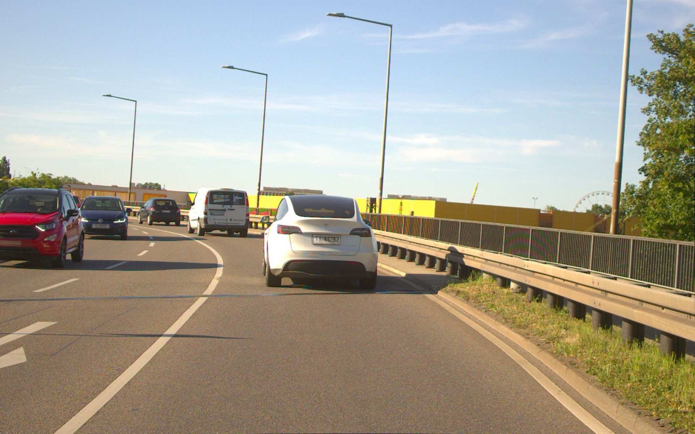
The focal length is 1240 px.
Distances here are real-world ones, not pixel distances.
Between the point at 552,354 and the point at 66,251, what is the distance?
15816 millimetres

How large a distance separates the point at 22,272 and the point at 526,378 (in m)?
14.4

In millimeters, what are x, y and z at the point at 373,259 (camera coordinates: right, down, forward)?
(458, 773, 20438)

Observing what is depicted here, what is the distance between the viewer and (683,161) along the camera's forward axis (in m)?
24.1

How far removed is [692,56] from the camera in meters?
23.9

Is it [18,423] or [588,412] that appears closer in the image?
[18,423]

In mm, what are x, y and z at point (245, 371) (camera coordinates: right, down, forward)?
(-892, 1408, 11080)

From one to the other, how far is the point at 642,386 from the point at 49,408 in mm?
4376

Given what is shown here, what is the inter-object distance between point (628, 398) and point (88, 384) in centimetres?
433

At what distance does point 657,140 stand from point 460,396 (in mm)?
16029

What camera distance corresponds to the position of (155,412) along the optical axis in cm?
895

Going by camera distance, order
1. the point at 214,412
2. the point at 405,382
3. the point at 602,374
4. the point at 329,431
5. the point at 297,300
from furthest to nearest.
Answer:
the point at 297,300 > the point at 405,382 > the point at 602,374 > the point at 214,412 > the point at 329,431

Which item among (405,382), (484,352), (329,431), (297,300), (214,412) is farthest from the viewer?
(297,300)

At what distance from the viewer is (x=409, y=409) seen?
9184mm

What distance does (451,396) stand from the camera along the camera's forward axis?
988 centimetres

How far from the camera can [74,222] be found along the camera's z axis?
2594cm

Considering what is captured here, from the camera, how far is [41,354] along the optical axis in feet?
39.1

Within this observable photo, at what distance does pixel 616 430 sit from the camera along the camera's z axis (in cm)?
851

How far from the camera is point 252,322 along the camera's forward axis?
15.4 meters

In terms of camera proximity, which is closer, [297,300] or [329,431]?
[329,431]

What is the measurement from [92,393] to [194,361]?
1.96m

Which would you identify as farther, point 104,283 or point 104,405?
point 104,283

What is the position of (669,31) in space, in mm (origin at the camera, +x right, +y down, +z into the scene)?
(6524, -3614, 24936)
